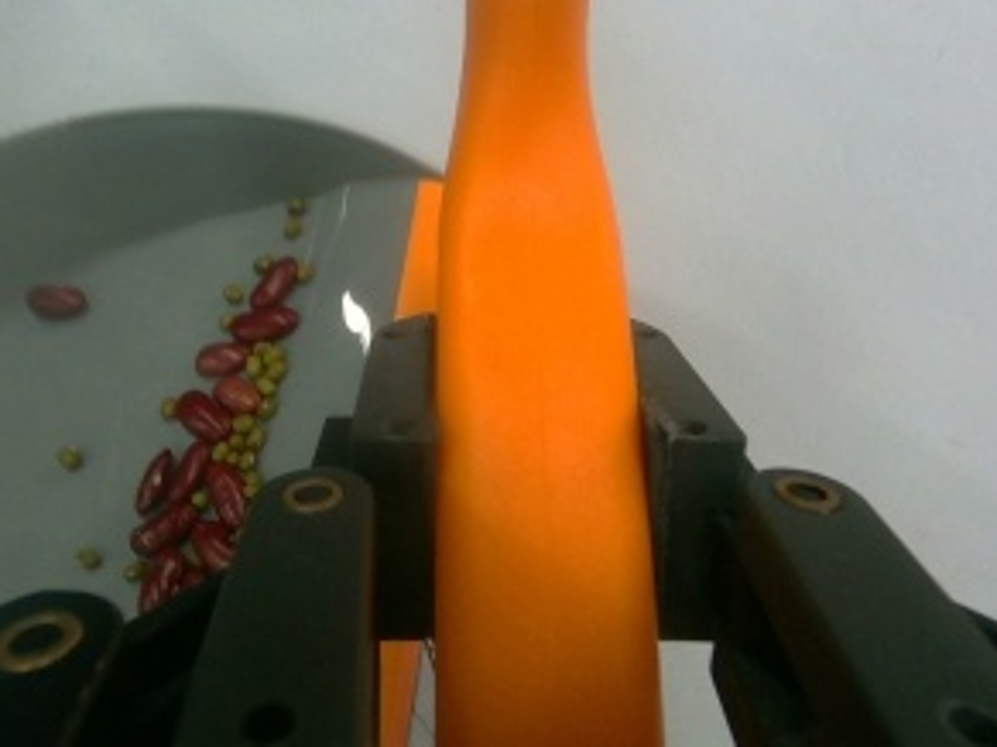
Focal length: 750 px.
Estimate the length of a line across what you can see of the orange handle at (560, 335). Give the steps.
Actual span ≈ 2.2 cm
Edge pixels: (440, 335), (628, 335)
Span in pixels = 628 - 440 = 188 px
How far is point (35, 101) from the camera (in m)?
0.23
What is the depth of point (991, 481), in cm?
15.3
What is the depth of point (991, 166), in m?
0.18
